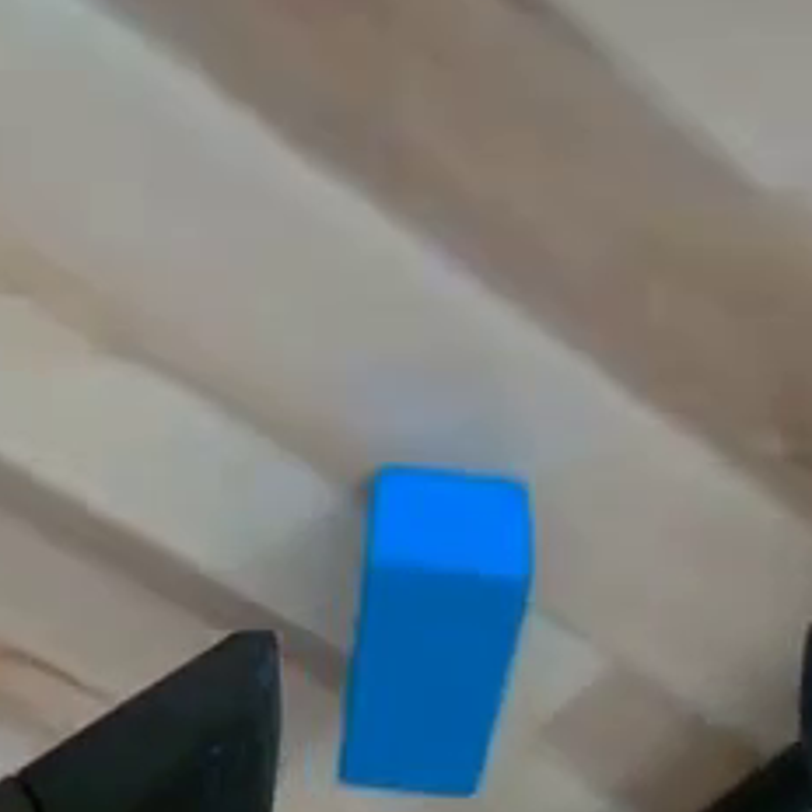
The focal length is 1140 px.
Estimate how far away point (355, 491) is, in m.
0.230
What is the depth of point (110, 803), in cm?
7.1
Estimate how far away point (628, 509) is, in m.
0.232
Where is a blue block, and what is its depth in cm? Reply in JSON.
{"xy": [449, 516], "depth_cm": 21.6}
